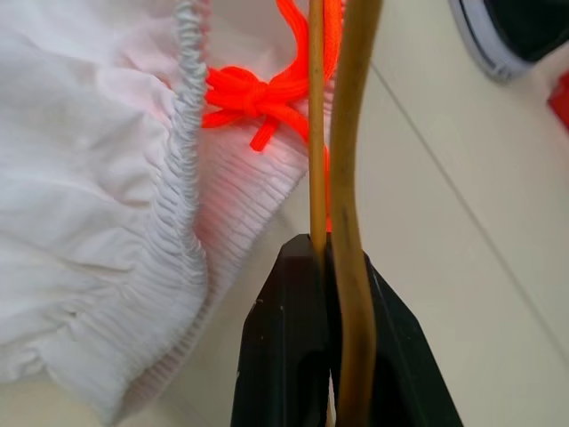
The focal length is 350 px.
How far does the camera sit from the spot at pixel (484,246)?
It's 9 inches away.

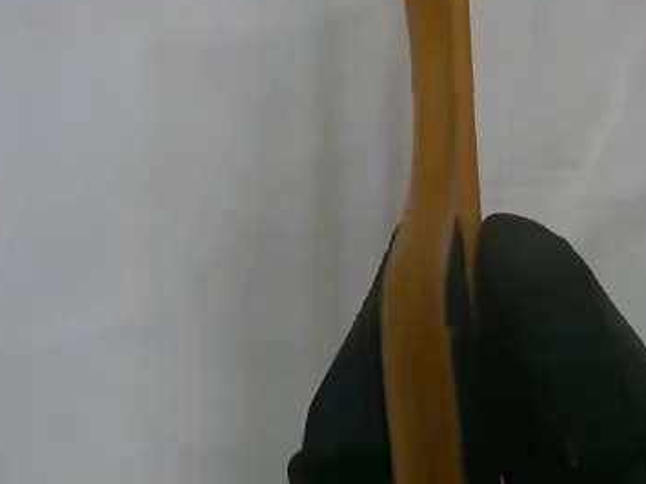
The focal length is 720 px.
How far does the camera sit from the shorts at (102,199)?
It's 9 inches away.

